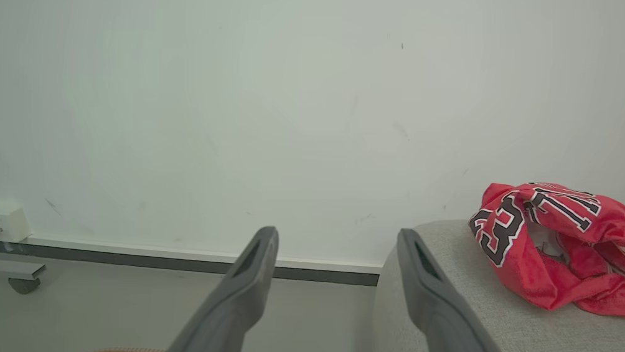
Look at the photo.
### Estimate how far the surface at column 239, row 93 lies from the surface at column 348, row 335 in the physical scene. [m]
approx. 0.593 meters

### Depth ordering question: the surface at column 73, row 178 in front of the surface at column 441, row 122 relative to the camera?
no

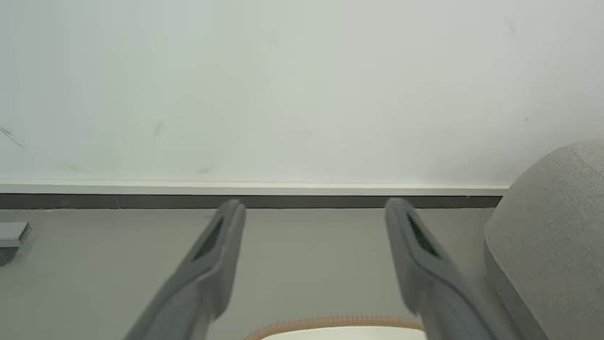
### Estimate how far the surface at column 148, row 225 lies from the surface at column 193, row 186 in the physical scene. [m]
approx. 0.121 meters

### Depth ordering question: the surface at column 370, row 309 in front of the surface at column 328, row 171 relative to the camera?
yes

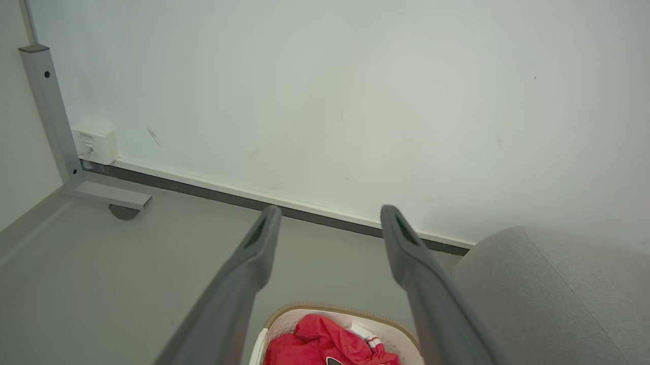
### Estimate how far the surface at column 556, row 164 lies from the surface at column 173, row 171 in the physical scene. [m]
approx. 1.133 meters

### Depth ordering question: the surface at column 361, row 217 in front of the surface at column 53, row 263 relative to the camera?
no

